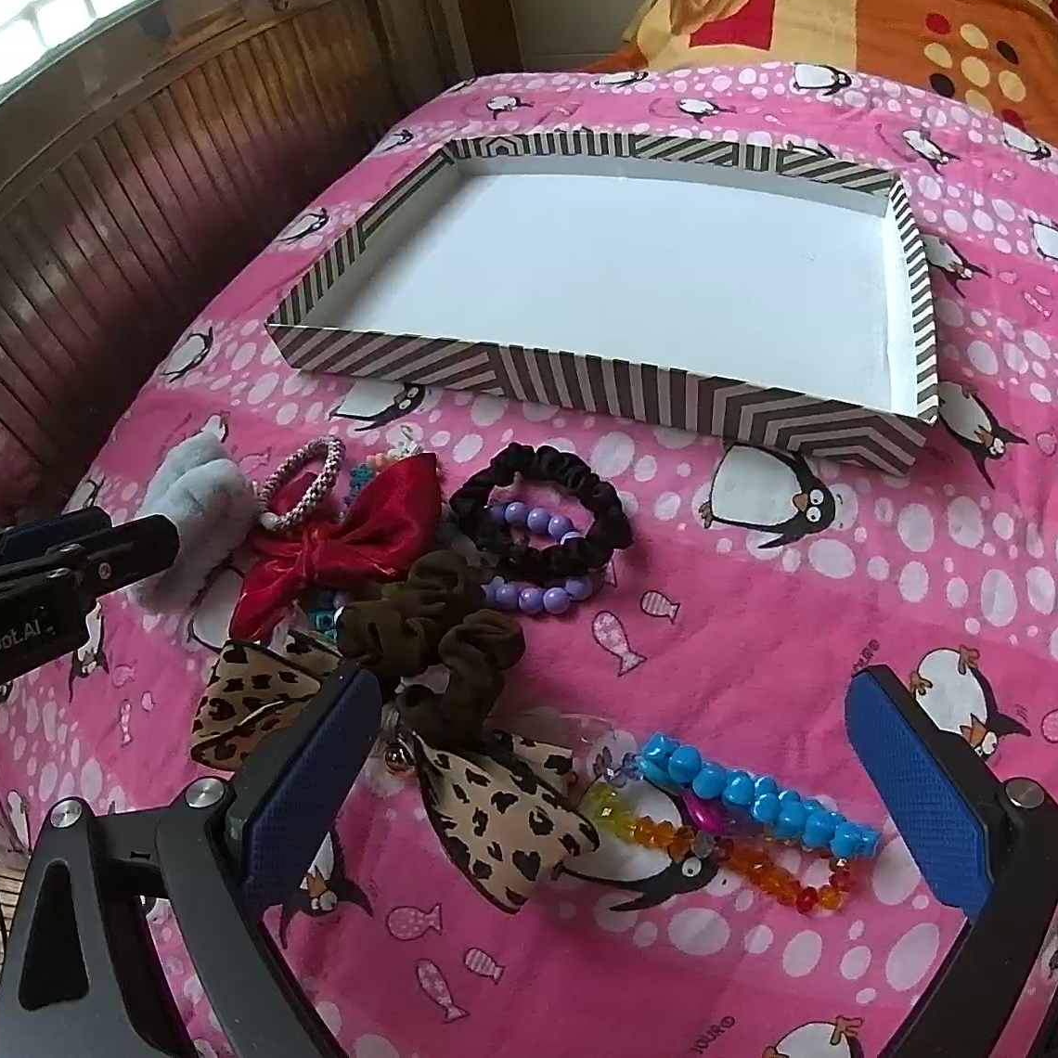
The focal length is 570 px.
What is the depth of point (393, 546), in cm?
19.2
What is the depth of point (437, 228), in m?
0.349
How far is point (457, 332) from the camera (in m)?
0.287
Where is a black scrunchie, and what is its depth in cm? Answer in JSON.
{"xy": [544, 465], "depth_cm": 22.6}
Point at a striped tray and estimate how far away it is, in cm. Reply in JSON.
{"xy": [699, 402], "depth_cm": 21.6}
